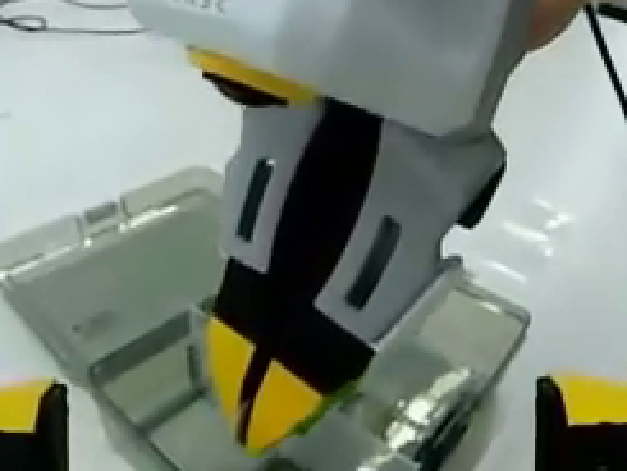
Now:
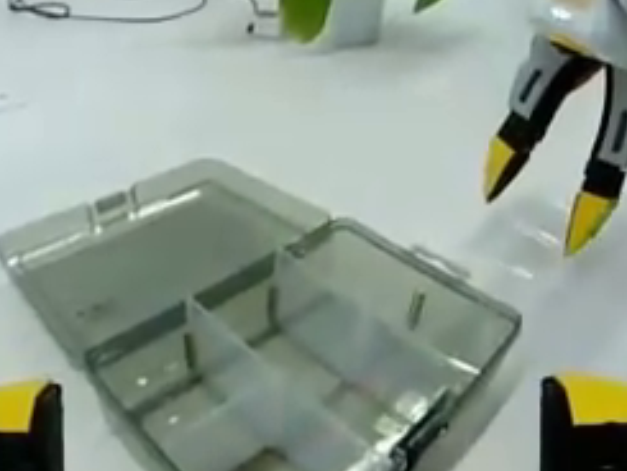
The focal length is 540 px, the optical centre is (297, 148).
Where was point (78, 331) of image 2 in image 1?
[75, 346]
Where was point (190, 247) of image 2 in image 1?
[187, 256]
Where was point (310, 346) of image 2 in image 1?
hidden
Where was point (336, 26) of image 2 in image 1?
hidden
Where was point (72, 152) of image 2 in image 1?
[57, 164]
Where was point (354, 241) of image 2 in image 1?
hidden
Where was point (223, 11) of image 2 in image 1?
hidden
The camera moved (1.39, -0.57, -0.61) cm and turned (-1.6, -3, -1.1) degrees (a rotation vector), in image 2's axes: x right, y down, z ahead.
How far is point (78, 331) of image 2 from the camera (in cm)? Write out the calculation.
Same point in image 1: (75, 346)
Lens distortion: too large to triangulate
Estimated depth ≈ 22.4 cm
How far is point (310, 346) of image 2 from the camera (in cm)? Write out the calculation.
Same point in image 1: hidden, so can't triangulate
Estimated depth ≈ 26.6 cm
